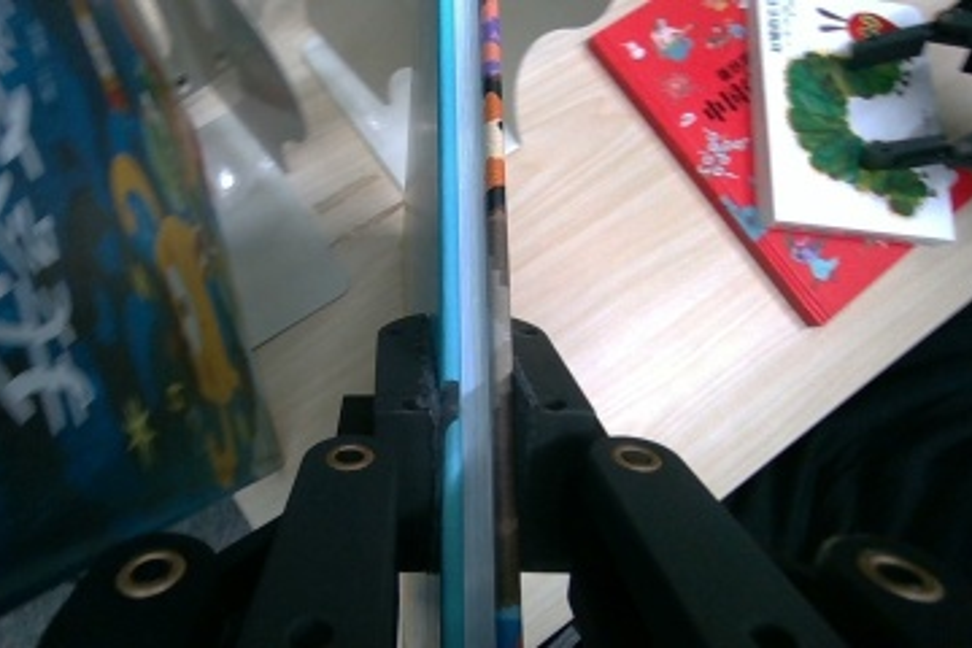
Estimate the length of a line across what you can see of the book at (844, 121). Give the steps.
Physical span ~ 13.0 cm
Endpoints: (754, 121), (938, 121)
Apparent span = 938 - 754 = 184 px
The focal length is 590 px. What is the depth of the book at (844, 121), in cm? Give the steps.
Depth = focal length * physical span / apparent span = 590 * 13.0 / 184 = 41.7 cm
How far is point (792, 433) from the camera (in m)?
0.373
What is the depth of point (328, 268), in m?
0.357
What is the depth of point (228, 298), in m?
0.311
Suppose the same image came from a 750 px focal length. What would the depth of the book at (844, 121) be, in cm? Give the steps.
Depth = focal length * physical span / apparent span = 750 * 13.0 / 184 = 53.0 cm
